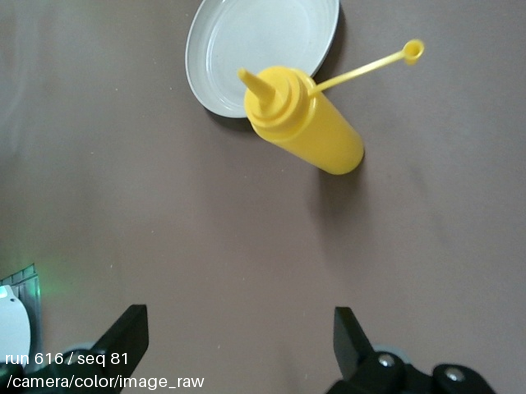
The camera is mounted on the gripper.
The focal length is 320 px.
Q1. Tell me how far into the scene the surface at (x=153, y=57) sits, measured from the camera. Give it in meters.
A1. 0.473 m

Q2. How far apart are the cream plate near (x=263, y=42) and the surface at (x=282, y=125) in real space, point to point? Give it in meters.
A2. 0.231 m

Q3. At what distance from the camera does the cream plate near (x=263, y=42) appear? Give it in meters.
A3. 0.370 m

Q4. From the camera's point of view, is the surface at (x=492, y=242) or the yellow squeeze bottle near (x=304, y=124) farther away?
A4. the surface at (x=492, y=242)

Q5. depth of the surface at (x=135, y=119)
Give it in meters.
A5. 0.475 m

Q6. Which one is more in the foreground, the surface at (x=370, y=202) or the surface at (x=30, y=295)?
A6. the surface at (x=370, y=202)

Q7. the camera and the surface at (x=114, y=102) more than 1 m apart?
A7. no

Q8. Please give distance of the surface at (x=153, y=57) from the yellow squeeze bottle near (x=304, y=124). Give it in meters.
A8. 0.377 m

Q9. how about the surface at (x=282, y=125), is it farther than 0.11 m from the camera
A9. yes

